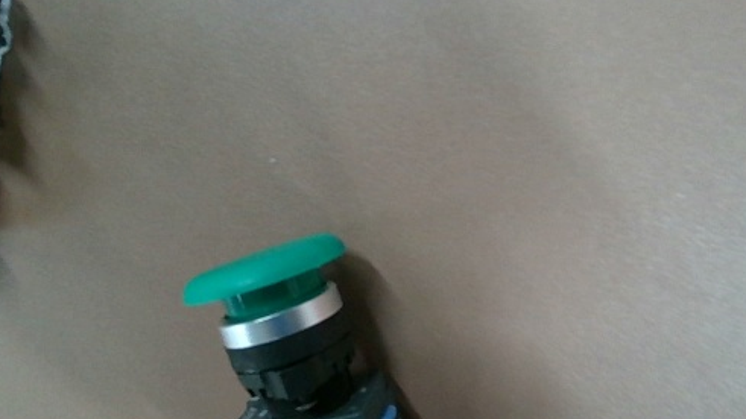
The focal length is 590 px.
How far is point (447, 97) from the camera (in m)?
0.14
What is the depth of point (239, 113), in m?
0.15
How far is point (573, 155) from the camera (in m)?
0.13
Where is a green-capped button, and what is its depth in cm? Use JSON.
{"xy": [275, 278], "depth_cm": 12.4}
